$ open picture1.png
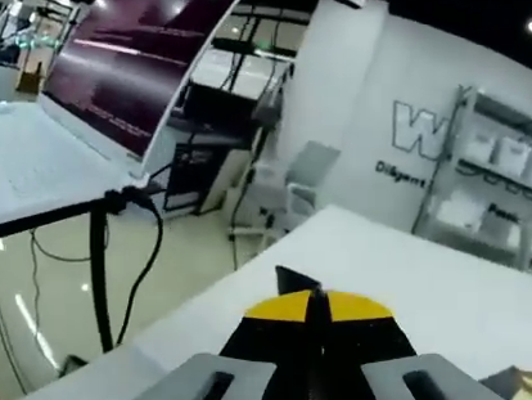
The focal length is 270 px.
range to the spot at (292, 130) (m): 2.46
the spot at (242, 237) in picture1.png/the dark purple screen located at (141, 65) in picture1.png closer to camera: dark purple screen located at (141, 65) in picture1.png
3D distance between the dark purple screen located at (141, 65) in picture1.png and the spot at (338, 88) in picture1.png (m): 2.33
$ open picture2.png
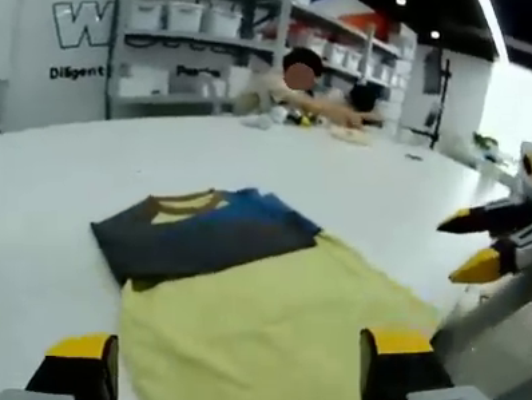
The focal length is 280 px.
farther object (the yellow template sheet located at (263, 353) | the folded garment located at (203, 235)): folded garment
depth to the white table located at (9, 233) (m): 0.30
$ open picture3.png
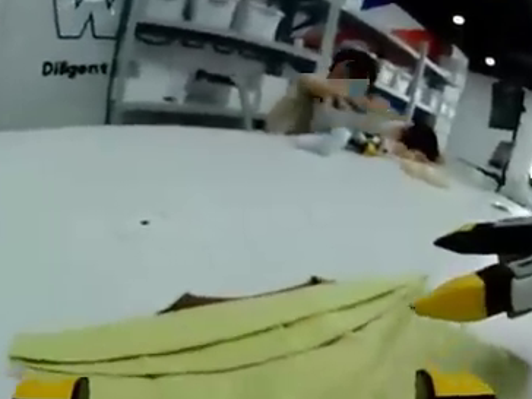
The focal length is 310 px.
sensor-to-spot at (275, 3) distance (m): 2.56
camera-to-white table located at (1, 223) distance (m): 0.24
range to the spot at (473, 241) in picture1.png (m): 2.06
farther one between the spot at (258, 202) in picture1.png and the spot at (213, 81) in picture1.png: spot at (213, 81) in picture1.png
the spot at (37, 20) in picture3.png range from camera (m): 1.52
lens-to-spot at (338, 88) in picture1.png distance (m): 2.28
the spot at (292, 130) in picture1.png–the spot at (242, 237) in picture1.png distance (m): 1.06
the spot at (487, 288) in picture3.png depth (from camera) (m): 0.15
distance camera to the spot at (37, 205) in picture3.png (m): 0.30
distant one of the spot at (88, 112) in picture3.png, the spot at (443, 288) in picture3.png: spot at (88, 112) in picture3.png
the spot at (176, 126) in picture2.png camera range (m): 1.00
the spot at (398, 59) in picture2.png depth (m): 4.21
